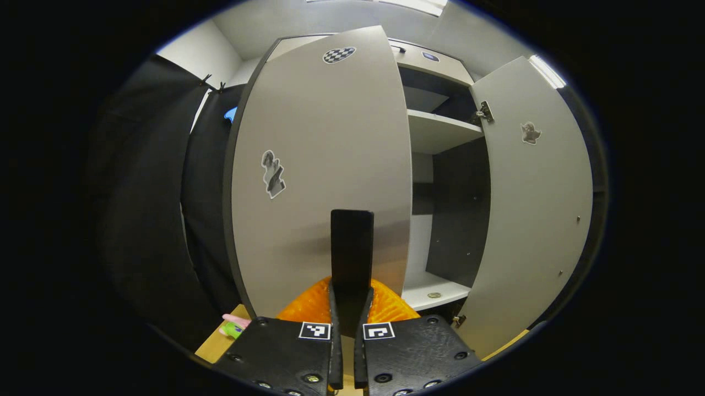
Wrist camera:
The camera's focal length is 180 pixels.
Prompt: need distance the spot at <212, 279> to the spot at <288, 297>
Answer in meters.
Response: roughly 0.775 m

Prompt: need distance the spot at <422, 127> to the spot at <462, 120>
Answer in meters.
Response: roughly 0.147 m

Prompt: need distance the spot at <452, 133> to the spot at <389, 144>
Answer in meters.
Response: roughly 0.247 m

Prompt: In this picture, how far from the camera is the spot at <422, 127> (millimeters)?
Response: Roughly 307 mm.

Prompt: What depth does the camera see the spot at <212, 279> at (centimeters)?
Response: I'd say 58.5 cm.

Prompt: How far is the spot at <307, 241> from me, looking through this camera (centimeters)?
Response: Roughly 18.6 cm from the viewpoint.

